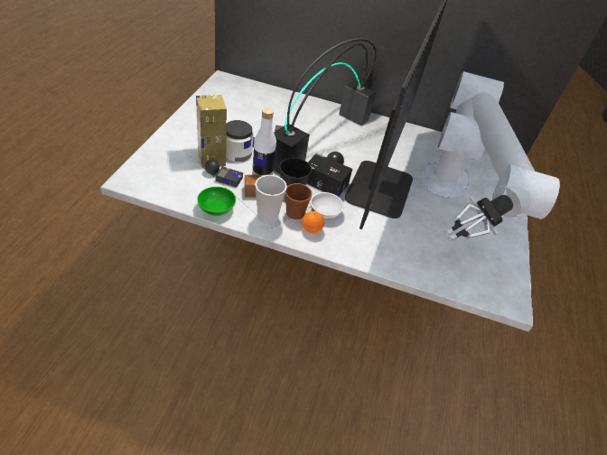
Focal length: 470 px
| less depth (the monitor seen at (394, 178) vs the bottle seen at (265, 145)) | the bottle |
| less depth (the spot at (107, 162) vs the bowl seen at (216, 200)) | the bowl seen at (216, 200) |
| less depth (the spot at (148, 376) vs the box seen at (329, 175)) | the box seen at (329, 175) |
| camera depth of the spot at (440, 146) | 135 cm |
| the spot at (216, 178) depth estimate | 134 cm |
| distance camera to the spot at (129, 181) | 131 cm |
